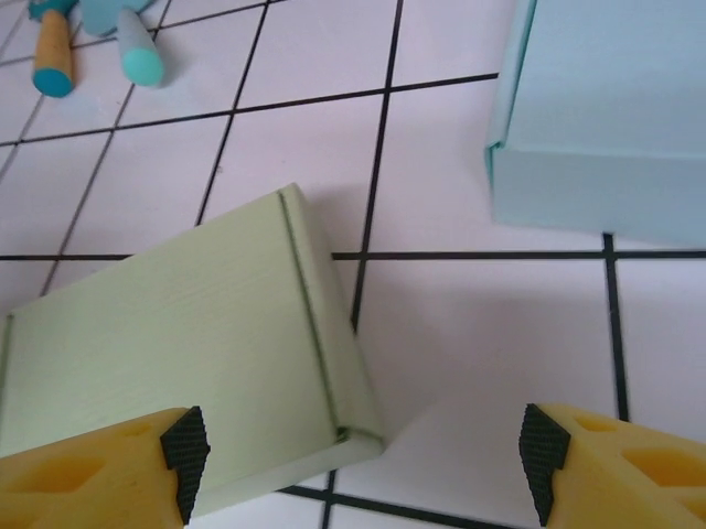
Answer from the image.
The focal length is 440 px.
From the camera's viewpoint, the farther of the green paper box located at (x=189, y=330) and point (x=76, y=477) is the green paper box located at (x=189, y=330).
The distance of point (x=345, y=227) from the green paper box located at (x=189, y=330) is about 8.5 cm.
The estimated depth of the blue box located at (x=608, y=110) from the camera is 14.5 cm.
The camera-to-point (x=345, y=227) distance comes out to 21.0 cm.
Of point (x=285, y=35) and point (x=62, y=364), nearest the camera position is point (x=62, y=364).
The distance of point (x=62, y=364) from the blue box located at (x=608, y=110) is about 22.9 cm.
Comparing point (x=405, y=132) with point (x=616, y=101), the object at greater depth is point (x=405, y=132).
